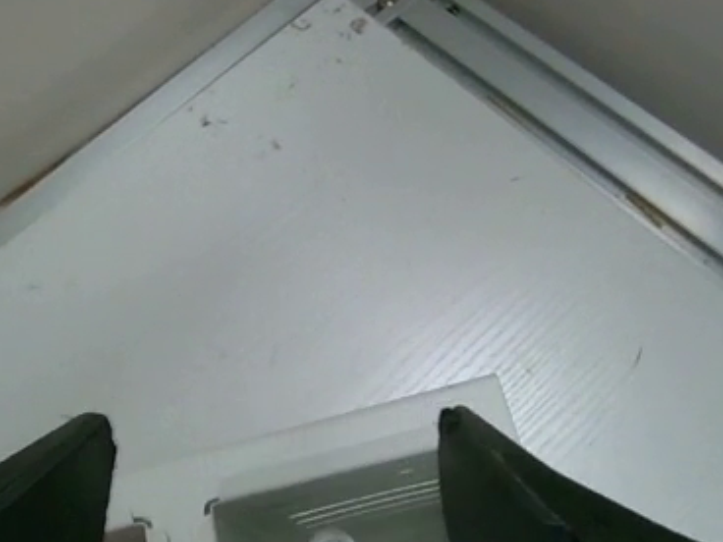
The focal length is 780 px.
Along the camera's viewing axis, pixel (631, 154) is 16 inches out.
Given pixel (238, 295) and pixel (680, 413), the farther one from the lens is pixel (238, 295).
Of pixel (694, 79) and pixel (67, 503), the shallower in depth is pixel (67, 503).
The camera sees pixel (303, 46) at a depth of 18 inches.
